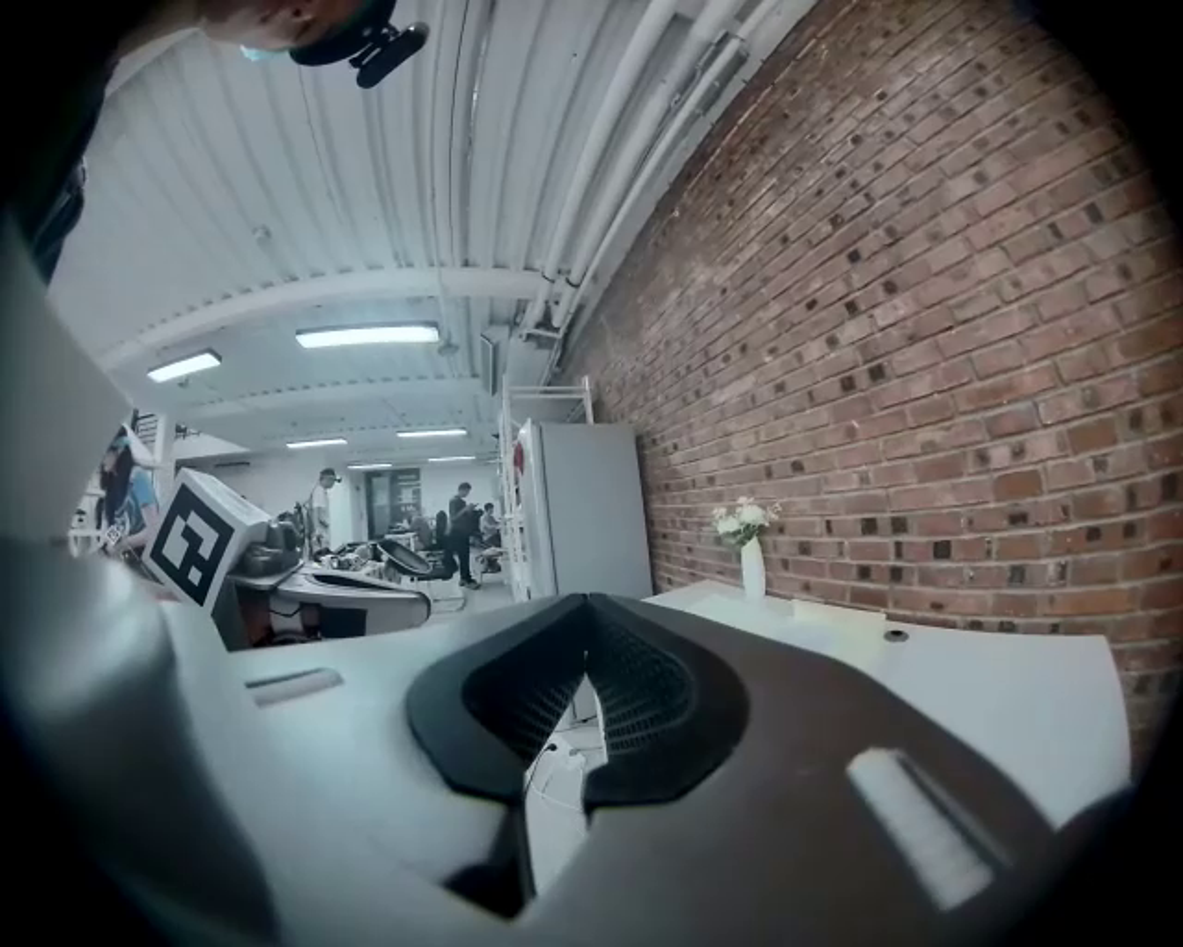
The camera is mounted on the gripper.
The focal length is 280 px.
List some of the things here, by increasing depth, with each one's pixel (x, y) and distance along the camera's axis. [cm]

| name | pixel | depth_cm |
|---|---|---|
| white flower vase | [753, 566] | 79.0 |
| white refrigerator | [579, 487] | 128.0 |
| fluorescent ceiling light | [407, 333] | 176.2 |
| black office chair | [405, 561] | 180.8 |
| white metal shelf rack | [520, 404] | 191.6 |
| black office chair | [488, 555] | 389.8 |

